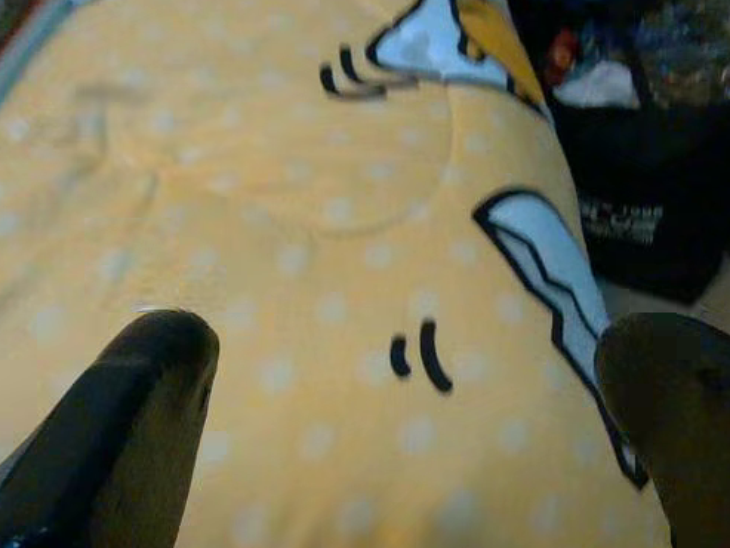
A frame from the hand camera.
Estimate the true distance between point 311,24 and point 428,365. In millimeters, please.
205
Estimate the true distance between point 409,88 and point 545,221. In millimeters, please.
91
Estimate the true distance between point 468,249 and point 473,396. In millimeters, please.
59
